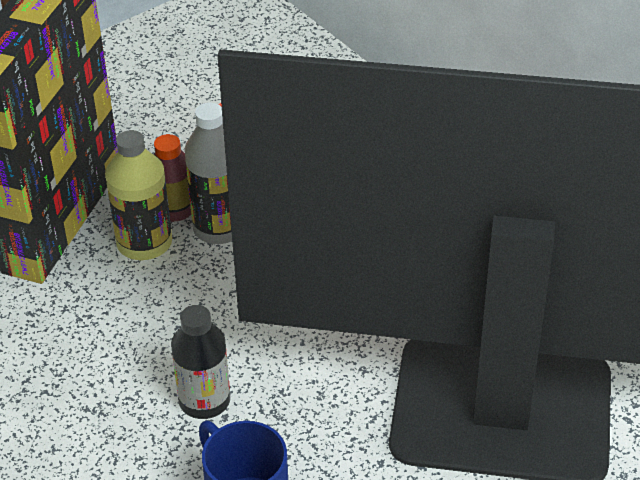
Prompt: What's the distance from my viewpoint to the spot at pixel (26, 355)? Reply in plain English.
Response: The spot at pixel (26, 355) appears at a camera distance of 1.56 m.

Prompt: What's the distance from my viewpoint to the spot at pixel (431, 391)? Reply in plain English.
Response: The spot at pixel (431, 391) appears at a camera distance of 1.50 m.

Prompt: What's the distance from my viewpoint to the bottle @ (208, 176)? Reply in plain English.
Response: The bottle @ (208, 176) appears at a camera distance of 1.60 m.

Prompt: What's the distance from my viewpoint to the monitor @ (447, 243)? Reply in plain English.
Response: The monitor @ (447, 243) appears at a camera distance of 1.33 m.

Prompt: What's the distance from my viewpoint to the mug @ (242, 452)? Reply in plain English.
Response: The mug @ (242, 452) appears at a camera distance of 1.41 m.

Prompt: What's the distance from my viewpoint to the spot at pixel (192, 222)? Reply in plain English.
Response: The spot at pixel (192, 222) appears at a camera distance of 1.68 m.

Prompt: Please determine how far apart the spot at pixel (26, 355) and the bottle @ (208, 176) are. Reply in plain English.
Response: The bottle @ (208, 176) lies at a distance from the spot at pixel (26, 355) of about 0.28 m.

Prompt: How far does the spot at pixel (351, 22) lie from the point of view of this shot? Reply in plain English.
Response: The spot at pixel (351, 22) lies at roughly 2.01 m from the camera.

